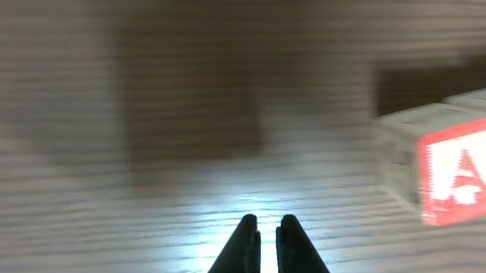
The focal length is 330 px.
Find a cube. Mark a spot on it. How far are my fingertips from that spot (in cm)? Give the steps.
Where the fingertips would meet: at (263, 234), depth ≈ 9.5 cm
Cube: at (440, 138), depth ≈ 9.6 cm
Forward = object depth - fingertip depth = 9.6 - 9.5 = 0.1 cm
Right of the fingertips ≈ 5.2 cm
Down from the fingertips ≈ -2.8 cm
Distance = √(forward² + right² + down²) = √(0.1² + 5.2² + (-2.8)²) = 5.9 cm
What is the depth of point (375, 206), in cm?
13.1
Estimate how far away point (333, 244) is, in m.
0.131
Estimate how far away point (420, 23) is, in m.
0.121
